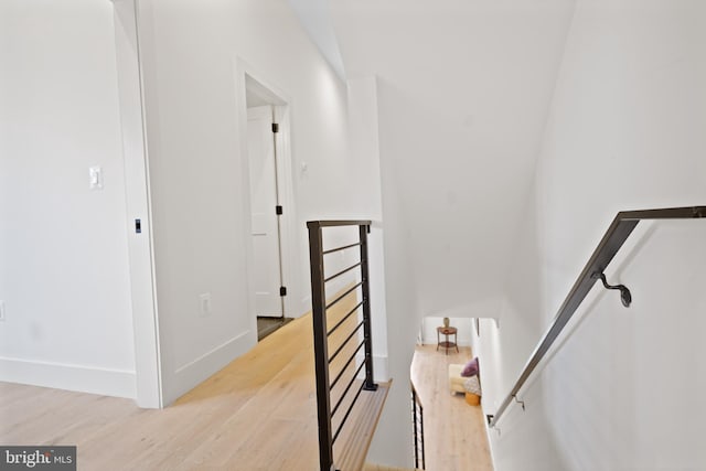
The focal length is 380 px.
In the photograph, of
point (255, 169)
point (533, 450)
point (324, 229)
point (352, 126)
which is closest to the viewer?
point (352, 126)

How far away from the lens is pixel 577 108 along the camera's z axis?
171 centimetres

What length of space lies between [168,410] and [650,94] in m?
2.30

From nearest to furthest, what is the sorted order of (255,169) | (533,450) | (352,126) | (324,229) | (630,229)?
1. (630,229)
2. (352,126)
3. (533,450)
4. (255,169)
5. (324,229)

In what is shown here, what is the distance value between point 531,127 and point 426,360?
7315 millimetres

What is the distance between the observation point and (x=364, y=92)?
216cm

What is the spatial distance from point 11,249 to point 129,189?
96 cm

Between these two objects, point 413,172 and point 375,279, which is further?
point 413,172

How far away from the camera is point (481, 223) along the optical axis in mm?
2957

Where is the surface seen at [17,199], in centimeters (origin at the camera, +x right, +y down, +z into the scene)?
(-191, -21, 214)

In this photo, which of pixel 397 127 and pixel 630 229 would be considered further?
pixel 397 127

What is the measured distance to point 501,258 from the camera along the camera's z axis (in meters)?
3.23

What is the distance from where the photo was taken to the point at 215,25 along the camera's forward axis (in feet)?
8.05

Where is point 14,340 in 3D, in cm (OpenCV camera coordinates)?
(-196, 61, 218)

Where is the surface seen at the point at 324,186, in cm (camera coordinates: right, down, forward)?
(-33, -56, 437)

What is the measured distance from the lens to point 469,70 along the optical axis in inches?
82.7

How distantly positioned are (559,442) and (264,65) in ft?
10.8

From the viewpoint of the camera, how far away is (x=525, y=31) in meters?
1.90

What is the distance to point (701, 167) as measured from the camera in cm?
89

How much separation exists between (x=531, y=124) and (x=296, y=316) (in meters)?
2.47

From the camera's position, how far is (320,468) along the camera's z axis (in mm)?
1348

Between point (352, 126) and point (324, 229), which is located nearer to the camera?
point (352, 126)

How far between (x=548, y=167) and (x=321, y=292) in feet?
5.38
